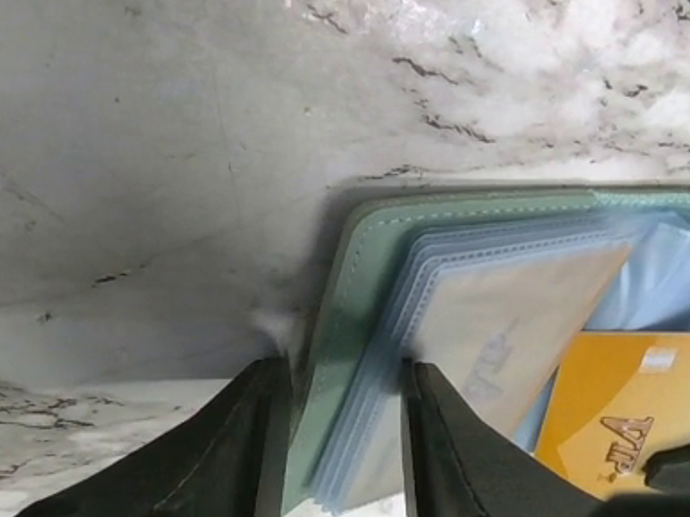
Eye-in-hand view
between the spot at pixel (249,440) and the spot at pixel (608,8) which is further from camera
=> The spot at pixel (608,8).
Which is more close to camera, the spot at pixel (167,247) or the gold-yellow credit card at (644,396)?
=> The spot at pixel (167,247) is closest.
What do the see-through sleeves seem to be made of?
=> Clear, flexible plastic
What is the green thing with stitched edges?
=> It looks like an open wallet or card holder with clear plastic sleeves inside.
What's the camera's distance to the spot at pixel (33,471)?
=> 0.149 meters.
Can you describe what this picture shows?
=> A gripper with two dark fingers is at an open green card holder with clear sleeves and a yellow-orange card, lying on a marble-patterned surface.
